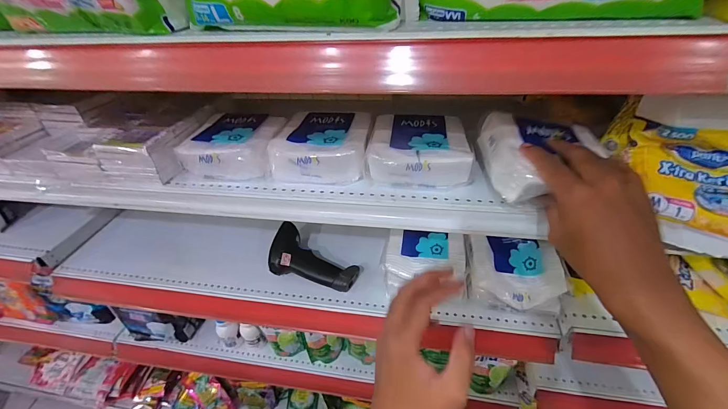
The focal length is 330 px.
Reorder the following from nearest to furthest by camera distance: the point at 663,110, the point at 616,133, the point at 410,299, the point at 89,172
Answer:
the point at 410,299
the point at 663,110
the point at 616,133
the point at 89,172

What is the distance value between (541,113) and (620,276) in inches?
14.33

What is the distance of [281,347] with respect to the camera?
691mm

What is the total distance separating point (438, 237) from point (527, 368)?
0.328 m

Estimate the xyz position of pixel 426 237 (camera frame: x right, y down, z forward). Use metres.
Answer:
(0.098, 0.052, 0.523)

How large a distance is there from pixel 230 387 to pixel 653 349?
37.48 inches

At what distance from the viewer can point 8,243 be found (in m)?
0.664

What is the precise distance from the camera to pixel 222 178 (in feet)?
1.425

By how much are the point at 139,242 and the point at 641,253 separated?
2.757 feet

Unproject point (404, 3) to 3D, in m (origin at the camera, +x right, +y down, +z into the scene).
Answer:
(0.036, -0.180, 0.299)

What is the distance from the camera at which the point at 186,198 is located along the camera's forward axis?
1.459 ft

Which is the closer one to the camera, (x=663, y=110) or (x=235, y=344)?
(x=663, y=110)

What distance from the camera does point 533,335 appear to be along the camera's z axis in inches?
19.36

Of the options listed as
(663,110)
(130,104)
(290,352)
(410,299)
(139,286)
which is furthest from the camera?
(290,352)

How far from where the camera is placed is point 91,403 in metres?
0.957

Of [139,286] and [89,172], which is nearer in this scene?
[89,172]

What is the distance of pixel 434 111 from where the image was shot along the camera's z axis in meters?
0.599

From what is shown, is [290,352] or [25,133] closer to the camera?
[25,133]

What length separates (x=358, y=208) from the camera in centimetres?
40.0

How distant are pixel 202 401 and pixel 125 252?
0.496 meters

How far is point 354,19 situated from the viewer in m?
0.265

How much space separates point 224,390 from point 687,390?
972 millimetres

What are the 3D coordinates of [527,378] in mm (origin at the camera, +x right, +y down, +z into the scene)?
(302, 321, 615)
